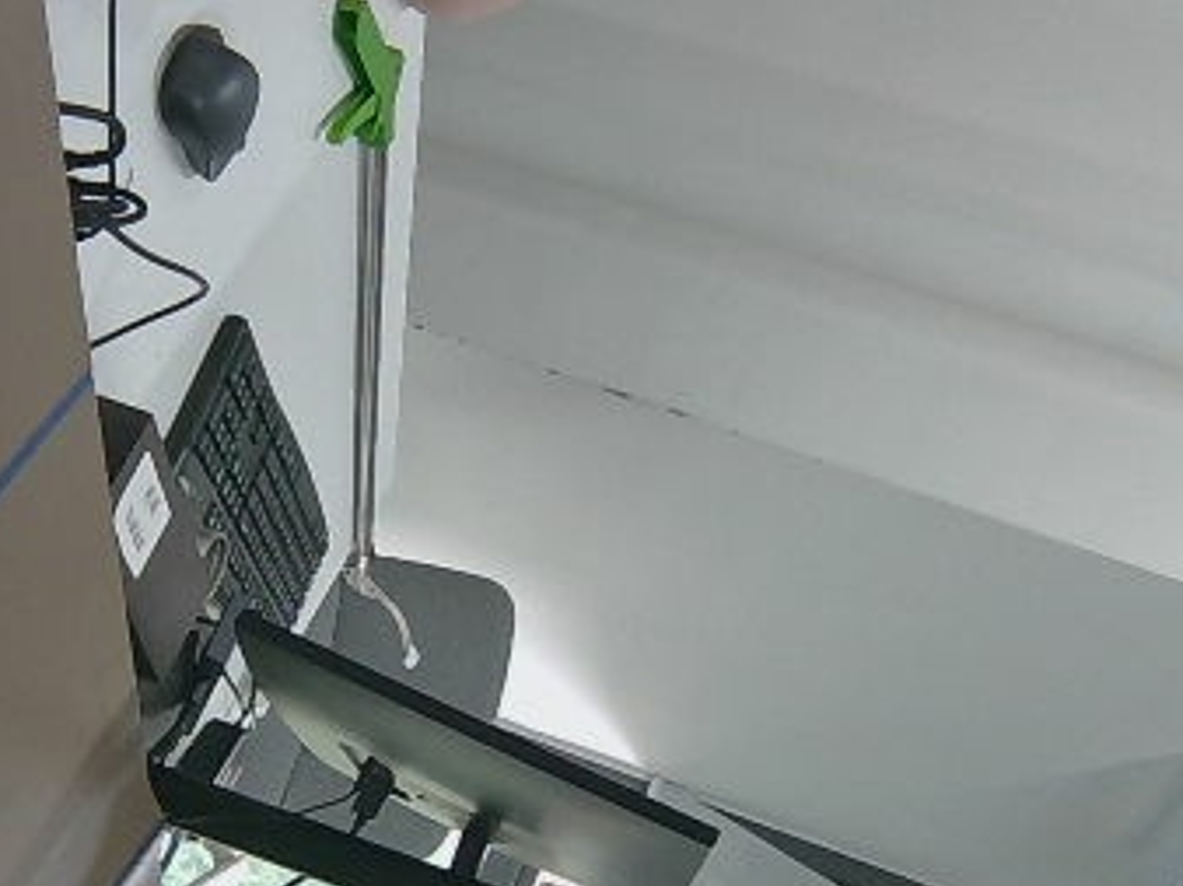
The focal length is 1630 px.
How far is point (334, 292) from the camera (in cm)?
138.1
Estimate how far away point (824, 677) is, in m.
2.633
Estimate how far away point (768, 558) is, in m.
2.478
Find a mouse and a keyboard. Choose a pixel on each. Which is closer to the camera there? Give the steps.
Mouse: pixel (208, 85), depth ~ 95.0 cm
Keyboard: pixel (232, 446), depth ~ 122.2 cm
Depths: 95.0 < 122.2
Closer: mouse
